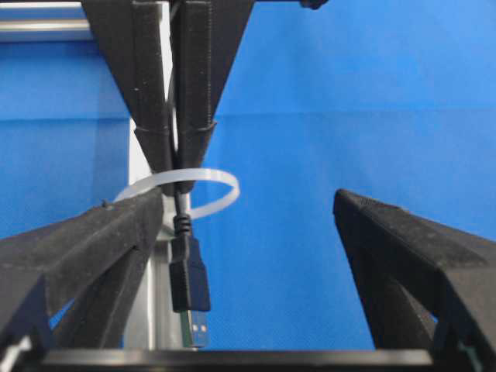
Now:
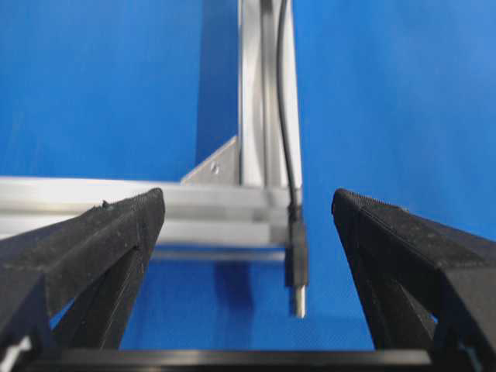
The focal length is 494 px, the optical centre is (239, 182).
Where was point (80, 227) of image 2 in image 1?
on the gripper
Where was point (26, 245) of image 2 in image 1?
on the gripper
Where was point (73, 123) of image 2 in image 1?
out of view
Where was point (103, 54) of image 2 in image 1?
out of view
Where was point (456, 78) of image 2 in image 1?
hidden
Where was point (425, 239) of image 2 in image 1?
on the gripper
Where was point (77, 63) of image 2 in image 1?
out of view
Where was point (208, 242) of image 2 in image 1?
out of view
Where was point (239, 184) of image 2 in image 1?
out of view
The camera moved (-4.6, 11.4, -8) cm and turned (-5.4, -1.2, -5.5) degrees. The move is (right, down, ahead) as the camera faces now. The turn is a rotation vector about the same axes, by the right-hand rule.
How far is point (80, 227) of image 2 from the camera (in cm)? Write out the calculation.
In image 1: it moves with the camera, so can't triangulate
Estimated depth ≈ 10.5 cm
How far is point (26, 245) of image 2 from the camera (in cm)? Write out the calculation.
In image 1: it moves with the camera, so can't triangulate
Estimated depth ≈ 9.2 cm
